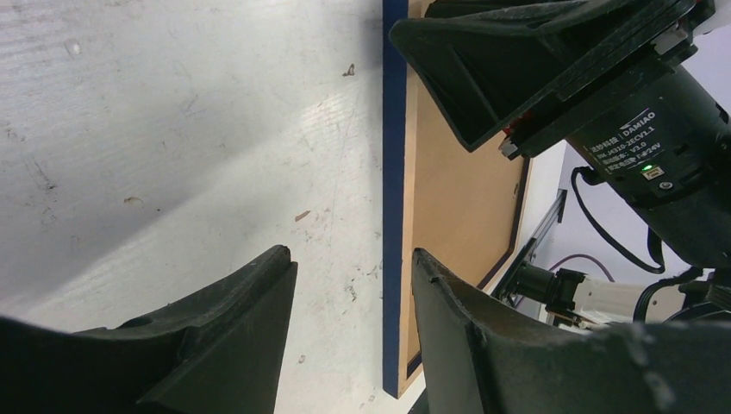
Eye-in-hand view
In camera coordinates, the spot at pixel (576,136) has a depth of 18.6 cm.
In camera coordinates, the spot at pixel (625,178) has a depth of 18.5 cm.
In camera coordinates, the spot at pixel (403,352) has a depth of 35.8 cm.
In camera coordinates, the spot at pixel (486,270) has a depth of 54.2 cm.
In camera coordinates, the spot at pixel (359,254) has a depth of 28.9 cm.
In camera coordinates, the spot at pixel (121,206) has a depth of 14.7 cm.
